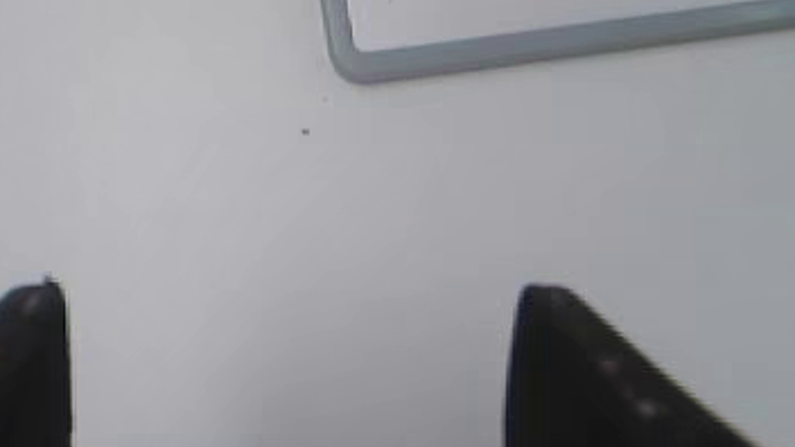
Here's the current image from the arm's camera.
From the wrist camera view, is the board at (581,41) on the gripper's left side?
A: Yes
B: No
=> B
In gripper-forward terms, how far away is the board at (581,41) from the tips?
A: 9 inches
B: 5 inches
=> A
